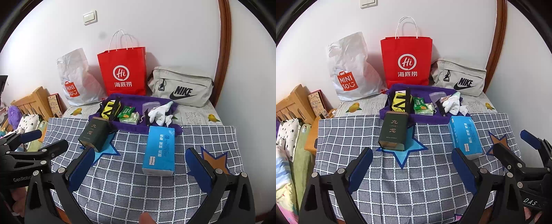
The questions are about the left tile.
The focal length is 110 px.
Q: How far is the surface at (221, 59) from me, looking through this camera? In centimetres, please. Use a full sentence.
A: The range from the camera to the surface at (221, 59) is 44.4 centimeters.
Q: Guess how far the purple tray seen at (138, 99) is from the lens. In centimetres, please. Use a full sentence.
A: Seen from the camera, the purple tray seen at (138, 99) lies at a depth of 55.6 centimeters.
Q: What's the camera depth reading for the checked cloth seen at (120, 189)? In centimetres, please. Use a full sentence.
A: The estimated depth of the checked cloth seen at (120, 189) from the camera is 25.9 centimeters.
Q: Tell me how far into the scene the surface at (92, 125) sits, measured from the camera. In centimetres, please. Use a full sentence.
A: The surface at (92, 125) appears at a camera distance of 37.3 centimeters.
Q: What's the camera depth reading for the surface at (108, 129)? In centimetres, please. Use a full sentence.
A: In this image, the depth of the surface at (108, 129) is roughly 40.6 centimeters.
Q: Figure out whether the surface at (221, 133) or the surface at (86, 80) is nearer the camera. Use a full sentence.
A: In the depth comparison of the surface at (86, 80) and the surface at (221, 133), the closer one is the surface at (221, 133).
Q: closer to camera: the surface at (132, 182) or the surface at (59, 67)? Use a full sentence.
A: The surface at (132, 182) and the surface at (59, 67) differ in depth, and the closer of them is the surface at (132, 182).
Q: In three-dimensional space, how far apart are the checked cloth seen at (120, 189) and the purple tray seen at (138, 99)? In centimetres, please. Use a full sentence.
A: The vector from the checked cloth seen at (120, 189) to the purple tray seen at (138, 99) has a length of 43.2 centimeters.
